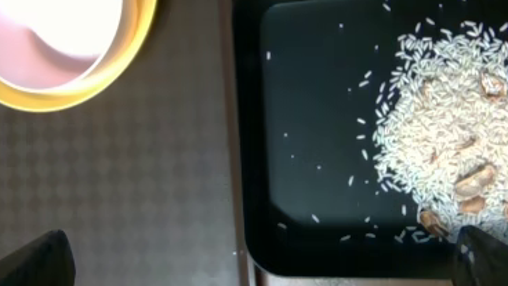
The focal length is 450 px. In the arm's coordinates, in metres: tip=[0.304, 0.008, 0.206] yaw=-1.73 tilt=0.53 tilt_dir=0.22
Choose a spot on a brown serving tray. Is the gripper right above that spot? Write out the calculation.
Brown serving tray: pixel (112, 170)
Where the gripper would land: (322, 175)
Error right in the picture ~ -0.157 m
Error up in the picture ~ -0.001 m
Picture right, in the arm's axes = (cos(yaw), sin(yaw)) = (cos(-1.73), sin(-1.73)) = (-0.159, -0.987)
Picture up, in the arm's axes = (-sin(yaw), cos(yaw)) = (0.987, -0.159)
Move = error right * picture right + error up * picture up = -0.157 * (-0.159, -0.987) + (-0.001) * (0.987, -0.159) = (0.024, 0.155) m
New position = tip + move = (0.304, 0.008) + (0.024, 0.155) = (0.328, 0.163) m
Distance to move = sqrt(0.024**2 + 0.155**2) = 0.157 m
Lined up (within 0.02 m)? 0.157 >= 0.02, so no
